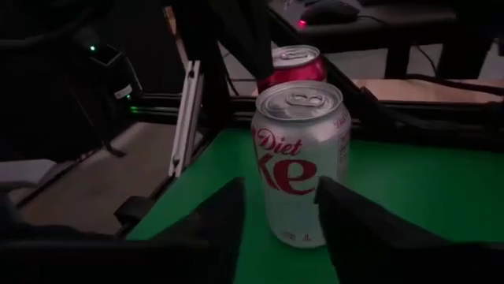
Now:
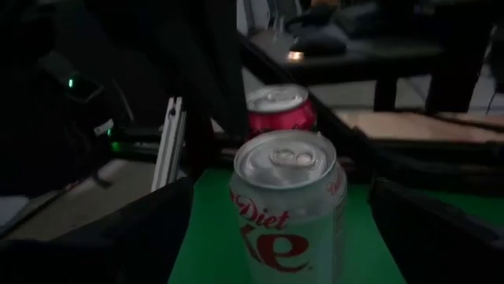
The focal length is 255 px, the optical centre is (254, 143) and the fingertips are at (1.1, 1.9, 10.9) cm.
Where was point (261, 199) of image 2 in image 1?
[279, 130]
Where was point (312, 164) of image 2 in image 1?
[321, 104]
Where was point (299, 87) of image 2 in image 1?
[311, 48]
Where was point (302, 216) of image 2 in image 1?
[312, 144]
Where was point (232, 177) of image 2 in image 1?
[253, 118]
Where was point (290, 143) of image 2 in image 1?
[303, 90]
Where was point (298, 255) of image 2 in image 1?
[307, 179]
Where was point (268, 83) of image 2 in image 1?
[282, 45]
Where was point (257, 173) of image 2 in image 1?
[276, 112]
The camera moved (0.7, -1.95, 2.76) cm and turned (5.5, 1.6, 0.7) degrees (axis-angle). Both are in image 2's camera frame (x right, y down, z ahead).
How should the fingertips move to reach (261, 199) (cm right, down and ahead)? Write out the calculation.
Match in image 1: (279, 130)
Lens distortion: small
Without the rotation = (279, 130) rotated by (-5.5, -1.6, -0.7) degrees = (272, 154)
Shift in y = 154 - 199 = -45 px
Pixels from centre = 154 - 143 = 11 px
Depth = (focal length * move down - pixels from centre * move ahead) / shift = (255 * (-1.95) - 11 * 2.76) / (-45) = (-497.25 - 30.36) / (-45) = -527.61 / (-45) = 11.7 cm
Right of the camera = (x - centre x) * depth / focal length = (261 - 254) * 11.7 / 255 = 0.3 cm
Down from the camera = (y - centre y) * depth / focal length = (199 - 143) * 11.7 / 255 = 2.6 cm
Offset = (right, down, depth) - fingertips = (0.3, 2.6, 11.7) - (1.1, 1.9, 10.9) = (-0.8, 0.7, 0.8) cm
Would closing now pinch that exact spot? yes
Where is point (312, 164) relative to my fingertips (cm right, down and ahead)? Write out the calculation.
Match in image 1: (321, 104)
Lens distortion: small
Without the rotation = (321, 104) rotated by (-5.5, -1.6, -0.7) degrees = (312, 128)
Shift in y = 128 - 164 = -36 px
Pixels from centre = 128 - 143 = -15 px
Depth = (focal length * move down - pixels from centre * move ahead) / shift = (255 * (-1.95) - (-15) * 2.76) / (-36) = (-497.25 - (-41.4)) / (-36) = -455.85 / (-36) = 12.7 cm
Right of the camera = (x - centre x) * depth / focal length = (312 - 254) * 12.7 / 255 = 2.9 cm
Down from the camera = (y - centre y) * depth / focal length = (164 - 143) * 12.7 / 255 = 1.0 cm
Offset = (right, down, depth) - fingertips = (2.9, 1.0, 12.7) - (1.1, 1.9, 10.9) = (1.8, -0.9, 1.8) cm
Would closing now pinch that exact spot? no
